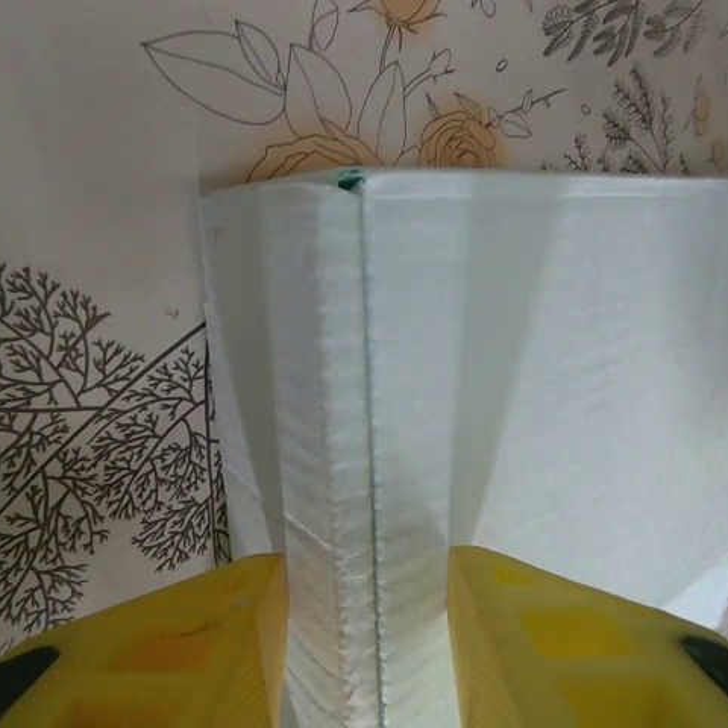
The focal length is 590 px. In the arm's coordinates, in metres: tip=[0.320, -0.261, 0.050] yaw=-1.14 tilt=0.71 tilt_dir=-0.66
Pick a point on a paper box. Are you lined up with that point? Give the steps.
Paper box: at (563, 364)
Going straight down, the gripper lands at: (366, 581)
Error right in the picture ≈ 0.037 m
Error up in the picture ≈ 0.031 m
Picture right, in the arm's axes = (cos(yaw), sin(yaw)) = (cos(-1.14), sin(-1.14)) = (0.418, -0.909)
Picture up, in the arm's axes = (-sin(yaw), cos(yaw)) = (0.909, 0.418)
Move = error right × picture right + error up × picture up = 0.037 × (0.418, -0.909) + 0.031 × (0.909, 0.418) = (0.044, -0.021) m
Goal = tip + move = (0.320, -0.261) + (0.044, -0.021) = (0.364, -0.282) m
Distance to move = √(0.044² + (-0.021)²) = 0.049 m
Lined up (within 0.02 m)? 0.049 ≥ 0.02, so no
